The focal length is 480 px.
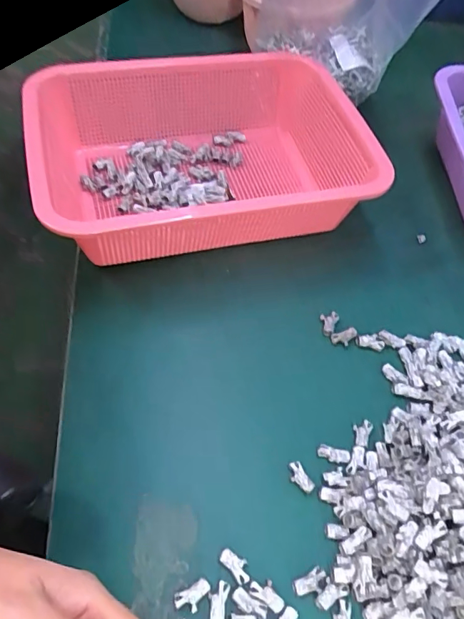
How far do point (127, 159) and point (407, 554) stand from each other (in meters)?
0.421

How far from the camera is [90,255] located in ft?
1.307

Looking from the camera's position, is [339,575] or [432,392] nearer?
[339,575]

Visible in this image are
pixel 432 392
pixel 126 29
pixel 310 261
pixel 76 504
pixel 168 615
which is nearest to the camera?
pixel 168 615

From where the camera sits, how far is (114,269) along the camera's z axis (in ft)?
1.388

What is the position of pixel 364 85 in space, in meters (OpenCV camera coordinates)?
(0.142, -0.241, 0.517)

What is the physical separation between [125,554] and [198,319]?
0.196 m

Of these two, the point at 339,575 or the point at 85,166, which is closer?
the point at 339,575

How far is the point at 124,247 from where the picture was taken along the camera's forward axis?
1.272 feet

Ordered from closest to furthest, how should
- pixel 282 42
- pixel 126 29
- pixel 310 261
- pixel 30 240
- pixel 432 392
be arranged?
1. pixel 432 392
2. pixel 310 261
3. pixel 282 42
4. pixel 126 29
5. pixel 30 240

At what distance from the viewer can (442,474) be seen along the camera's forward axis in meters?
0.319

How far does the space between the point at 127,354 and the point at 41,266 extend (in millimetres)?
964

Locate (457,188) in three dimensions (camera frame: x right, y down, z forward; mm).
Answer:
(221, -119, 471)

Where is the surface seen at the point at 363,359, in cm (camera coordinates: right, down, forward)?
(11.0, 4.2, 40.2)

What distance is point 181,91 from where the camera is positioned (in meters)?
0.484

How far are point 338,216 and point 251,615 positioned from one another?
0.313 meters

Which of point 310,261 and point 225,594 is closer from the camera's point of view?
point 225,594

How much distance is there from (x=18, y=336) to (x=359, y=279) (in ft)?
3.622

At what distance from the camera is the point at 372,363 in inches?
15.74

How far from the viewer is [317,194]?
384 millimetres

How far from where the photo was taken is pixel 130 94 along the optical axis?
47.3 centimetres

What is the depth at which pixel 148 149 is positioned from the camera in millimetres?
493

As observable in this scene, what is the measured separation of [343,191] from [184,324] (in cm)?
17.6
